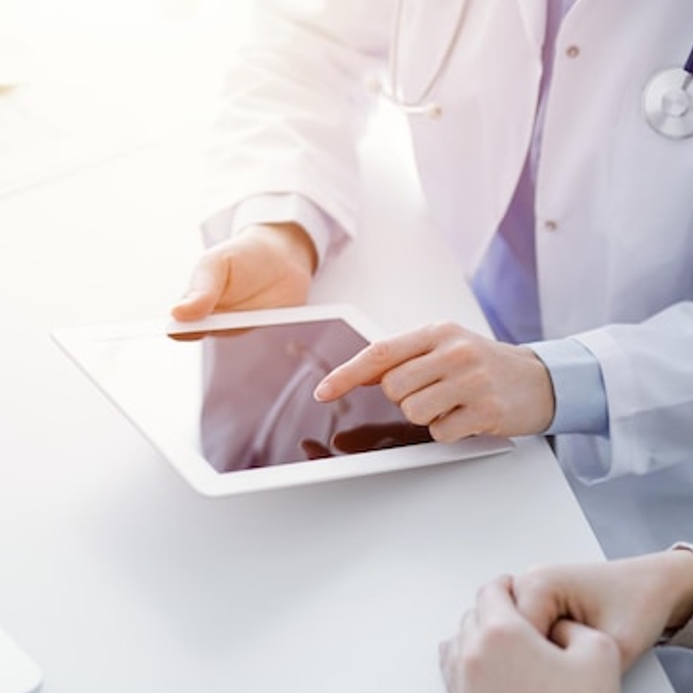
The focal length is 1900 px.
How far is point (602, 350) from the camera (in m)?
1.167
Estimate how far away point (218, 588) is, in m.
1.016
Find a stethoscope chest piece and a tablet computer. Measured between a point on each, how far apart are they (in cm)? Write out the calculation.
Stethoscope chest piece: at (678, 102), depth ≈ 121.3 cm
Tablet computer: at (256, 399), depth ≈ 110.4 cm
Gap in the image plane ≈ 32.5 cm
Depth gap = 121.3 − 110.4 = 10.9 cm
Straight-line distance = √(gap in the image plane² + depth gap²) = √(32.5² + 10.9²) = 34.3 cm
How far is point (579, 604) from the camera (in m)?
1.009
